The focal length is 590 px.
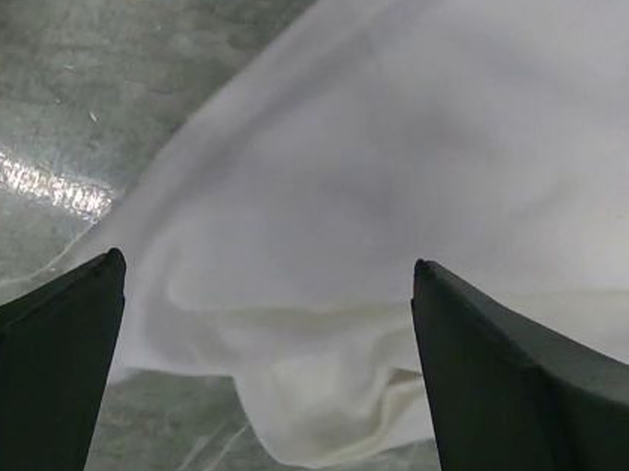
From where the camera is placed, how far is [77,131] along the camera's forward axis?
0.758 ft

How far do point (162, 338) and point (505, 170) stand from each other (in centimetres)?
17.5

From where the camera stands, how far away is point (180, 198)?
0.250m

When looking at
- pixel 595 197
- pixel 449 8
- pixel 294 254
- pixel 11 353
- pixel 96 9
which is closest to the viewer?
pixel 11 353

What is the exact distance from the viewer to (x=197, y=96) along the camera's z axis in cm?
23.5

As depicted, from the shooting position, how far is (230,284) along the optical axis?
0.263m

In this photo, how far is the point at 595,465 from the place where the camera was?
0.208 ft

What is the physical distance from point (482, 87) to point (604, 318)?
0.139 metres

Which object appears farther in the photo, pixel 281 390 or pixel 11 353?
pixel 281 390

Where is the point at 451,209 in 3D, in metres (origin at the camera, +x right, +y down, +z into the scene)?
(0.063, -0.012, 0.276)

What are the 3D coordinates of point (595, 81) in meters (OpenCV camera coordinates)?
(0.126, -0.070, 0.265)

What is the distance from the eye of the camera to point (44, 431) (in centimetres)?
10.4

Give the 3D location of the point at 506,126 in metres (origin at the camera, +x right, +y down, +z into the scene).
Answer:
(0.086, -0.049, 0.265)

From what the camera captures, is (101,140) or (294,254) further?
(294,254)

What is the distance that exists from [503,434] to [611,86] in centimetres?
22.9

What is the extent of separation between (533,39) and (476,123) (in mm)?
43

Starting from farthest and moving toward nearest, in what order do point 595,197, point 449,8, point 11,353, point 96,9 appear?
point 595,197, point 449,8, point 96,9, point 11,353

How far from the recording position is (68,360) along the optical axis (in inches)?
4.45

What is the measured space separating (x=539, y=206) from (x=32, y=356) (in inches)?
9.62

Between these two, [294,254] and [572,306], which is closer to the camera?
[294,254]

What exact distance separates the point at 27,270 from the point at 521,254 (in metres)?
0.228

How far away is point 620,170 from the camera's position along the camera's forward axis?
0.284 m

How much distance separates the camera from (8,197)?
0.236 meters
